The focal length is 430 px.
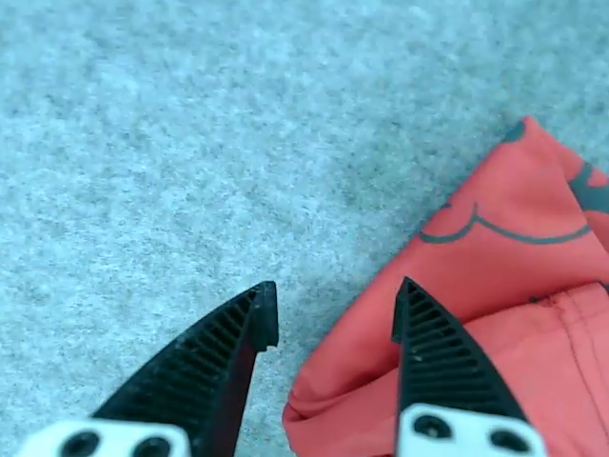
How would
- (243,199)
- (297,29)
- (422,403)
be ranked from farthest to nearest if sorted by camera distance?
1. (243,199)
2. (297,29)
3. (422,403)

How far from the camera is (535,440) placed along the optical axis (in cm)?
7.2

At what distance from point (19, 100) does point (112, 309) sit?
0.085 metres

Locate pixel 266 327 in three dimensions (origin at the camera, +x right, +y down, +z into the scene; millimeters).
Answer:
(-7, 28, 120)

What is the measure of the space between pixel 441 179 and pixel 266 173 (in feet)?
0.209

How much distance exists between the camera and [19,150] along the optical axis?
151 millimetres

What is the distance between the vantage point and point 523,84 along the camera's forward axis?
0.146 metres

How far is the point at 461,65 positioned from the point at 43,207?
0.154 m

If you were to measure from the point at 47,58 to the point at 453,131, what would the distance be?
138 millimetres

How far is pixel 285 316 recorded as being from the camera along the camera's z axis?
18.0 centimetres

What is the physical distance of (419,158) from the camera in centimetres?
15.6

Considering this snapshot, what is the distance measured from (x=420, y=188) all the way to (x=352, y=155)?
0.093 ft

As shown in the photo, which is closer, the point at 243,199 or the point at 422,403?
the point at 422,403

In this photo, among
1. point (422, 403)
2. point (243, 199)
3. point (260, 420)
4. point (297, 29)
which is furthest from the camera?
point (260, 420)

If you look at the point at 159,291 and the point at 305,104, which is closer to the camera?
the point at 305,104

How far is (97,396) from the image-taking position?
0.195 m

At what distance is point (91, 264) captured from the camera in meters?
0.169

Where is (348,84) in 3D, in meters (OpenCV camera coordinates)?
(0.019, -0.047, 0.145)

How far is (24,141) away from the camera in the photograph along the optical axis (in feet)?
0.493

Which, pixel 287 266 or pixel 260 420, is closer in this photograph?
pixel 287 266

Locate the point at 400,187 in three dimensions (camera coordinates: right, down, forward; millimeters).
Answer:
(39, -14, 159)

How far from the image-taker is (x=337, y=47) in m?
0.141
